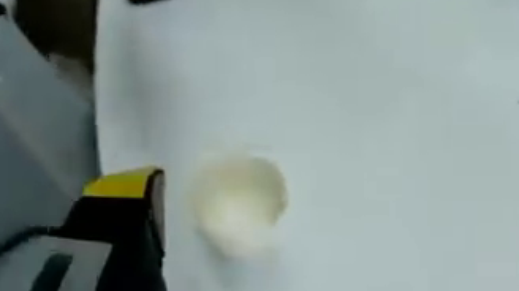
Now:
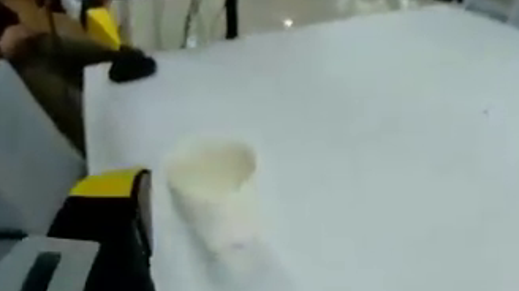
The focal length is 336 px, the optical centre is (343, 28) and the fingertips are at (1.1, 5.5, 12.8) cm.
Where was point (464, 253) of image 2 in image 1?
[465, 262]
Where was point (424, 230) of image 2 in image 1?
[434, 232]
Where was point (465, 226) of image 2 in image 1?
[473, 234]
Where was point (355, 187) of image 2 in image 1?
[375, 172]
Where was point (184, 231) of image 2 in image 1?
[199, 229]
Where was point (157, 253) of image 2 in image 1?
[169, 253]
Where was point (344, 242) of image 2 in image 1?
[355, 236]
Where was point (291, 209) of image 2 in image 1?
[308, 192]
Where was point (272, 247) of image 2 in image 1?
[285, 236]
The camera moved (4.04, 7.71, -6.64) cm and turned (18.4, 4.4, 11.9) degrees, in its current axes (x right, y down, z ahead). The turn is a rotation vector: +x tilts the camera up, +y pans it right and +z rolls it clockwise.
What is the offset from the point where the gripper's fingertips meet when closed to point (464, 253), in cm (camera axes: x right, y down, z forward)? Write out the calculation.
In image 1: (465, 262)
Lens distortion: too large to triangulate
Estimated depth ≈ 26.4 cm
Right of the camera ≈ 12.1 cm
Down from the camera ≈ 22.5 cm
From the fingertips = (right, down, depth) − fingertips = (12.1, 22.5, 26.4) − (1.1, 5.5, 12.8) = (11.0, 17.0, 13.6) cm
Is that point where the fingertips would close? no
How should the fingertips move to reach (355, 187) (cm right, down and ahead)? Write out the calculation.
In image 1: (375, 172)
Lens distortion: noticeable, but triangulation still works here
Corrected for the turn = (375, 172) rotated by (-18.4, -4.4, -11.9) degrees = (401, 313)
Parallax in y = 313 − 187 = 126 px
Pixels from centre = 313 − 28 = 285 px
Depth = (focal length × move down − pixels from centre × move ahead) / parallax = (336 × 7.71 − 285 × (-6.64)) / 126 = (2590.56 − (-1892.4)) / 126 = 4482.96 / 126 = 35.6 cm
Right of the camera ≈ 1.4 cm
Down from the camera ≈ 18.3 cm
From the fingertips = (right, down, depth) − fingertips = (1.4, 18.3, 35.6) − (1.1, 5.5, 12.8) = (0.3, 12.8, 22.8) cm
Is that point where the fingertips would close? no
